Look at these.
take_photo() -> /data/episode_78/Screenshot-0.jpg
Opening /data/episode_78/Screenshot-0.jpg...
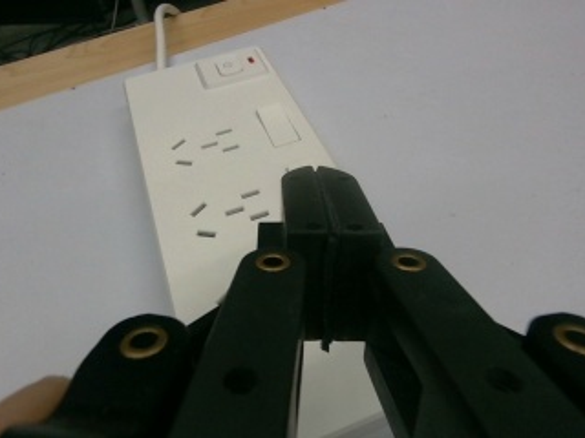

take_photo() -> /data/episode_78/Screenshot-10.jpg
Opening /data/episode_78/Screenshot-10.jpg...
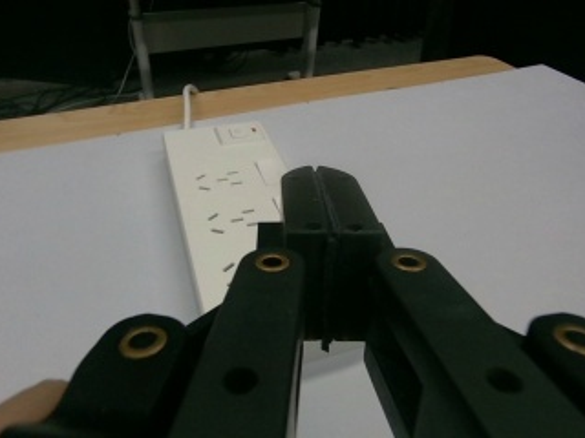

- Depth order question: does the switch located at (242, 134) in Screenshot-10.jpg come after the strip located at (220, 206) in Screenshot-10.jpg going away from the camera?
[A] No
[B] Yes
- B
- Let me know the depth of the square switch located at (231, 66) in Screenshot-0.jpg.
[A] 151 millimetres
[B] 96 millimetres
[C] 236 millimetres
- C
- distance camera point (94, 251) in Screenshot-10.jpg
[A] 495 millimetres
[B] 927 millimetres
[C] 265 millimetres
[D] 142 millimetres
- C
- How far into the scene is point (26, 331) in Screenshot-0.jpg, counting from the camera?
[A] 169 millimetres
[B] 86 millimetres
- A
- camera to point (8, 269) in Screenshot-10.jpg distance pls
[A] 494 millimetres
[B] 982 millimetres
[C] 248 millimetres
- C
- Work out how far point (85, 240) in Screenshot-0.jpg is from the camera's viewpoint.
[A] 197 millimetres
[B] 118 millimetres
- A
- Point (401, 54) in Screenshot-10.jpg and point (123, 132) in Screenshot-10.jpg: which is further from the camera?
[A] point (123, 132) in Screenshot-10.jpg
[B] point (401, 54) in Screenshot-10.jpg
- B
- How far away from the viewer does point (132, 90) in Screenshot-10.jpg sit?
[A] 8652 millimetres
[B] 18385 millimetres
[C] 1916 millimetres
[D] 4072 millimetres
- C
